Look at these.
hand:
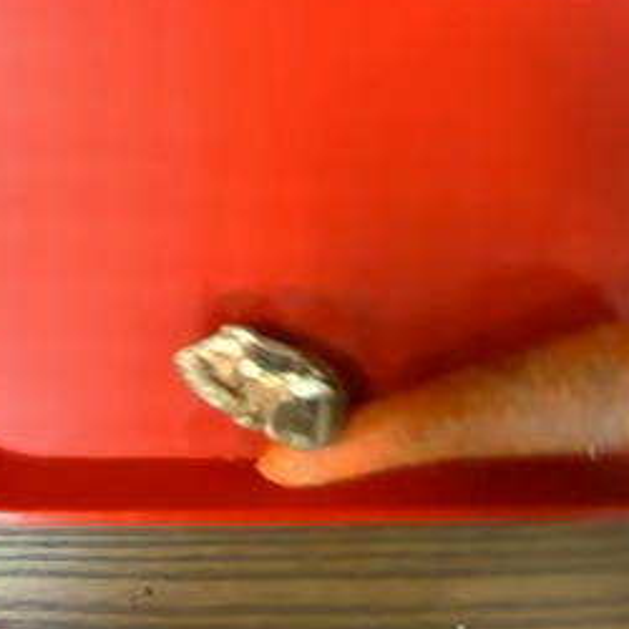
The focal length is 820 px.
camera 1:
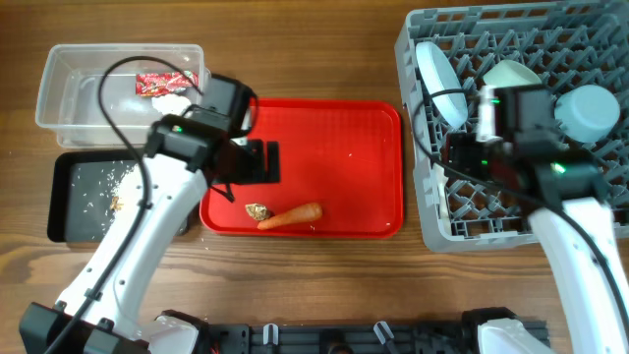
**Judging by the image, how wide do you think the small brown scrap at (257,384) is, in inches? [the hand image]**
1.1 inches

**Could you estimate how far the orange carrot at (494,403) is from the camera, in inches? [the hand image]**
9.6 inches

